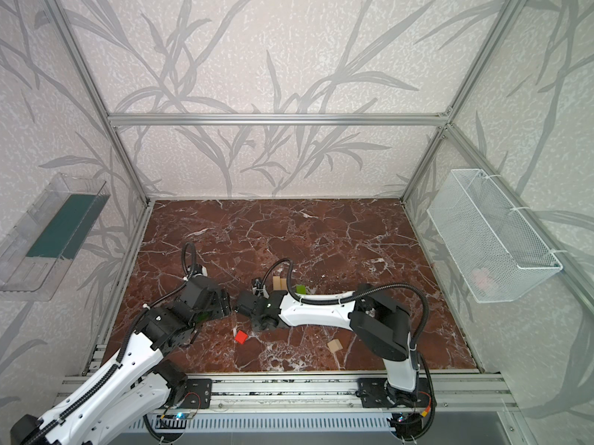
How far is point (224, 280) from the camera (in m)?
0.985
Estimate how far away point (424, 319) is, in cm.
50.2
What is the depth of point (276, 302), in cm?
63.3
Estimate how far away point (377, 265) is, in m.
1.023
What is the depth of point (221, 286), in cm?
96.8
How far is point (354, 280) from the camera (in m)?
0.982
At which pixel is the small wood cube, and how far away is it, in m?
(335, 345), 0.826 m
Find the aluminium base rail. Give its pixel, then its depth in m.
(287, 394), 0.765 m
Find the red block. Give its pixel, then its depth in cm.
(241, 336), 84.9 cm
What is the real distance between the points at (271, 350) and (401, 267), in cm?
57.1
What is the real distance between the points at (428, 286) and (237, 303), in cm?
70.8
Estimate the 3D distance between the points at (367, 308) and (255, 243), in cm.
60.8
